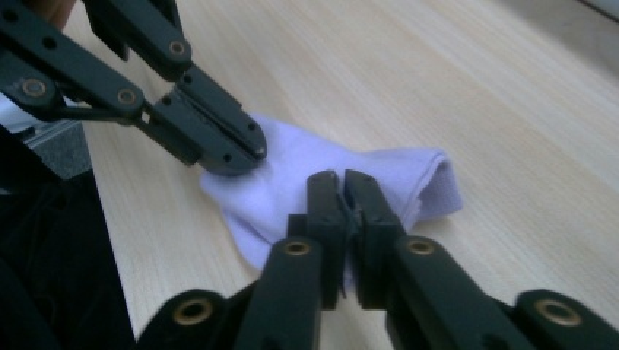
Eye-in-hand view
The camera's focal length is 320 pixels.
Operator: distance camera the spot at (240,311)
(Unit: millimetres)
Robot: about 59 millimetres
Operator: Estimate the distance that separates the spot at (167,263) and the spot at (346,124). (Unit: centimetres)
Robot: about 10.5 centimetres
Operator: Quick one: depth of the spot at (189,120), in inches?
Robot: about 4.2 inches
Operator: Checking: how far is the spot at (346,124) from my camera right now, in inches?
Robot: about 6.2 inches
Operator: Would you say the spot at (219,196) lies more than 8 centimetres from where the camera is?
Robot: yes
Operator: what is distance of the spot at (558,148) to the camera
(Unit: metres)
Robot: about 0.136 metres
